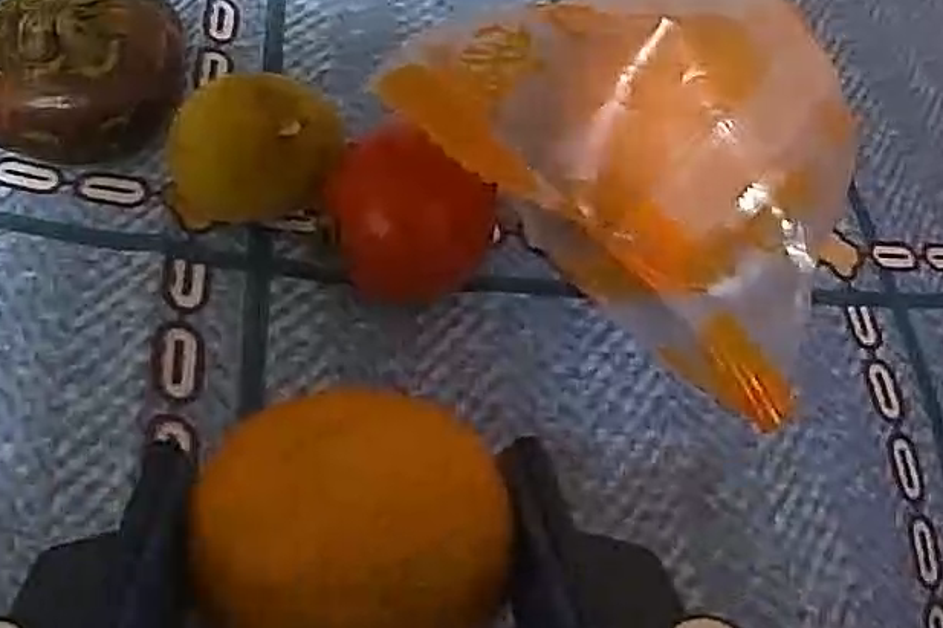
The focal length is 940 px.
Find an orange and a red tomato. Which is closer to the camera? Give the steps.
Orange: pixel (352, 515), depth ≈ 9.5 cm
Red tomato: pixel (411, 213), depth ≈ 14.0 cm
Compare the depths: 9.5 < 14.0
Answer: orange
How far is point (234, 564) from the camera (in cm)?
9.5
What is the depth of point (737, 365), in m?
0.13
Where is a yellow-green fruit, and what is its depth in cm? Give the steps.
Location: (259, 144)
Edges: (168, 156), (343, 137)
Size in pixels = sqrt((343 - 168)^2 + (156 - 137)^2) = 176 px
Real size ≈ 2.8 cm
Distance from the camera = focal length * real size / size in pixels = 940 * 2.8 / 176 = 15.0 cm
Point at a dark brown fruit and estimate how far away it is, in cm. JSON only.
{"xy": [71, 67], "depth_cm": 15.2}
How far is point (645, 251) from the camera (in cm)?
13.0
